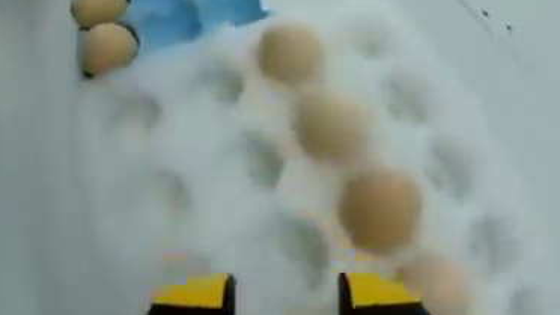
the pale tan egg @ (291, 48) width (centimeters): 3.8
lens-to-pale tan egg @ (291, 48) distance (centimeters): 17.6
